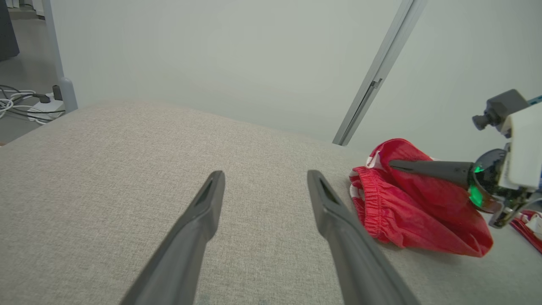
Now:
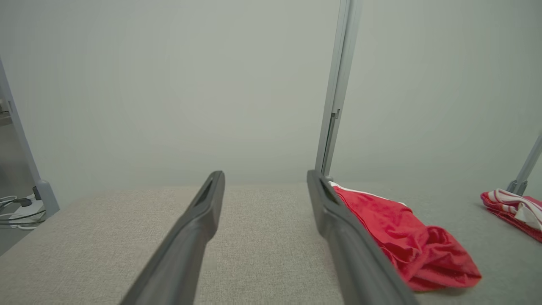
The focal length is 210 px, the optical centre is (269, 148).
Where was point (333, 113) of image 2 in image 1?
[374, 82]
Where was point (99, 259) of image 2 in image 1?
[129, 154]
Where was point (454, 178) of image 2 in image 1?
hidden
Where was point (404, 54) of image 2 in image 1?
[469, 37]
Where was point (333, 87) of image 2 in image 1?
[382, 54]
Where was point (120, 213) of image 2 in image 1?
[149, 120]
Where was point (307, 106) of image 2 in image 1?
[348, 67]
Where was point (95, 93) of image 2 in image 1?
out of view
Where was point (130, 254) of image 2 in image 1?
[160, 157]
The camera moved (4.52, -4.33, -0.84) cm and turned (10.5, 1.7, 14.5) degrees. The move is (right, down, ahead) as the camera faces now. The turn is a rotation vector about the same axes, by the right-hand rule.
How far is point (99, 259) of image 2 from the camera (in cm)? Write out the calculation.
Same point in image 1: (129, 154)
Lens distortion: too large to triangulate
Depth by eye: about 26.7 cm
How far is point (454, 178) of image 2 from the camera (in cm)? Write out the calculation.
Same point in image 1: hidden, so can't triangulate
Depth by eye: about 89.8 cm
